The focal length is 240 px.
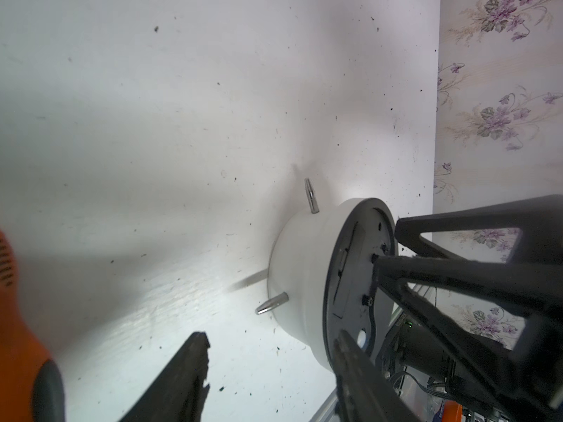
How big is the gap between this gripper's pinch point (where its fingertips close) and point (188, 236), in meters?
0.07

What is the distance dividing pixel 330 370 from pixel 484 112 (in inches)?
26.65

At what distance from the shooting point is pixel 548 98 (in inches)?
19.64

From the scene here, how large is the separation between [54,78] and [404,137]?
16.44 inches

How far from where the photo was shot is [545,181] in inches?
20.38

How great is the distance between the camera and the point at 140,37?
10.1 cm

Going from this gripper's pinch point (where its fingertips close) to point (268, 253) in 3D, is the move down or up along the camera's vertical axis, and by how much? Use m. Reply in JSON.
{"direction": "up", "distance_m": 0.021}

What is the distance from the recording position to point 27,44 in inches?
3.00

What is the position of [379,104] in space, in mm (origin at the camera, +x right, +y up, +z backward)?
(122, 126, -301)

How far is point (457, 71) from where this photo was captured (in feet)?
1.90

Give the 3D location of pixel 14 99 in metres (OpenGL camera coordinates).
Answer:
(-0.089, 0.035, -0.075)

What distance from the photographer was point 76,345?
0.09m

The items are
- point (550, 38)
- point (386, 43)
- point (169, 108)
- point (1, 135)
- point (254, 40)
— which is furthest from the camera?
point (550, 38)

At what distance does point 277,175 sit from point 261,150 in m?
0.02

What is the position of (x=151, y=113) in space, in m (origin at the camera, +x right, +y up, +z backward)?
(-0.060, 0.042, -0.106)

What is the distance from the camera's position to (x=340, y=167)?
0.24 m

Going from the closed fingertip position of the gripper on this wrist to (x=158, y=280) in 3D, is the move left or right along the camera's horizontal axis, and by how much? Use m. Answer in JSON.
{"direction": "left", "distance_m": 0.056}

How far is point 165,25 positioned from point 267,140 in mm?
78

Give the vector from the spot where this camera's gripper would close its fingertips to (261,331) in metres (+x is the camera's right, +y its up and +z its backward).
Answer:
(-0.011, -0.032, -0.074)

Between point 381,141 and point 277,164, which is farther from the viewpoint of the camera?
point 381,141

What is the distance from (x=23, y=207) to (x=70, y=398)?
2.89 inches

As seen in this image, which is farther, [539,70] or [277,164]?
[539,70]

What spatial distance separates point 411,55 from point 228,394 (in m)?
0.48

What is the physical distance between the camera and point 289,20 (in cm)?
17.1

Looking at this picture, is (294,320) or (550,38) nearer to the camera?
(294,320)

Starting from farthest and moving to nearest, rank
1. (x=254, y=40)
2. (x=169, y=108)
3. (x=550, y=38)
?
(x=550, y=38), (x=254, y=40), (x=169, y=108)

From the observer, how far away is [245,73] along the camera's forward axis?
14.4cm
